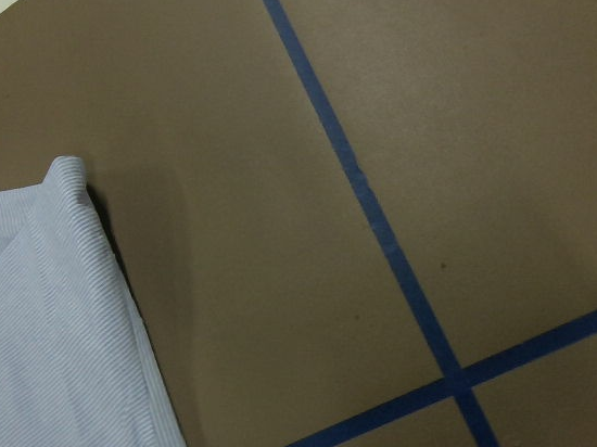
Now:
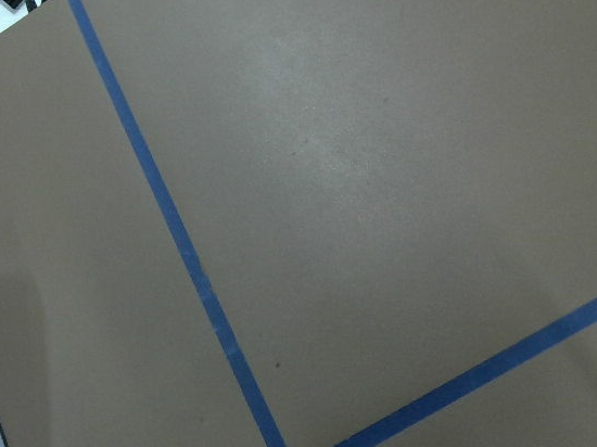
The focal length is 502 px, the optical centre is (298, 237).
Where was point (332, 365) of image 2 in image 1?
[505, 267]
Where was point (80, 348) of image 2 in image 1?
[225, 241]
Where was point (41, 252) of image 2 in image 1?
[183, 145]
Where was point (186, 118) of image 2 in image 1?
[340, 11]
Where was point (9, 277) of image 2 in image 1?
[149, 169]
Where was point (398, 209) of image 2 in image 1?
[585, 108]
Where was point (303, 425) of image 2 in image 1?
[470, 327]
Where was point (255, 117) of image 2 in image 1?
[419, 10]
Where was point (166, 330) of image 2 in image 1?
[318, 226]
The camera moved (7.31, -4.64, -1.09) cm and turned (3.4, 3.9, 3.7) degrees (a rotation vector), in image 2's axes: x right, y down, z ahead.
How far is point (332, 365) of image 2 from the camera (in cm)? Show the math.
Same point in image 1: (505, 267)
Lens distortion: small
Corrected for the turn = (505, 267) rotated by (-3.4, -3.9, -3.7) degrees = (469, 284)
Disparity in x = 469 - 332 = 137 px
Pixels from centre = 469 - 298 = 171 px
Depth = (focal length × move right - pixels from centre × move ahead) / disparity = (502 × 7.31 - 171 × (-1.09)) / 137 = (3669.62 - (-186.39)) / 137 = 3856.01 / 137 = 28.1 cm
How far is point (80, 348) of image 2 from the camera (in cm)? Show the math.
Same point in image 1: (225, 241)
Lens distortion: small
Corrected for the turn = (225, 241) rotated by (-3.4, -3.9, -3.7) degrees = (191, 277)
Disparity in x = 191 - 80 = 111 px
Pixels from centre = 191 - 298 = -107 px
Depth = (focal length × move right - pixels from centre × move ahead) / disparity = (502 × 7.31 - (-107) × (-1.09)) / 111 = (3669.62 - 116.63) / 111 = 3552.99 / 111 = 32.0 cm
